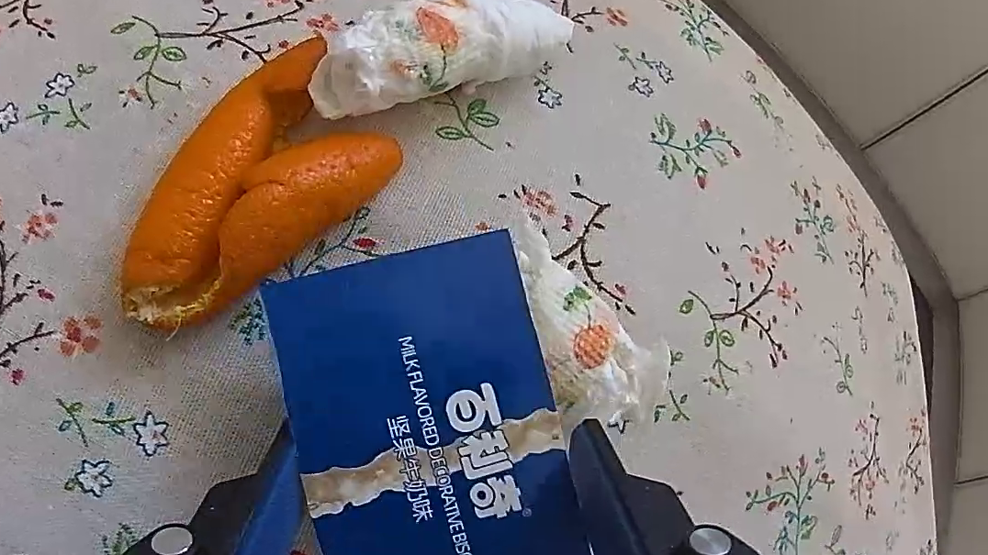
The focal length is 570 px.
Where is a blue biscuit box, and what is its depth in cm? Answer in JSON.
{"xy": [437, 466], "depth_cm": 10.8}
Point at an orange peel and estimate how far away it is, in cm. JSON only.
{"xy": [253, 218], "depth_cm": 11.7}
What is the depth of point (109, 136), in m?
0.131
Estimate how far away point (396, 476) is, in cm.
10.7
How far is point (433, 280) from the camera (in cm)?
11.5
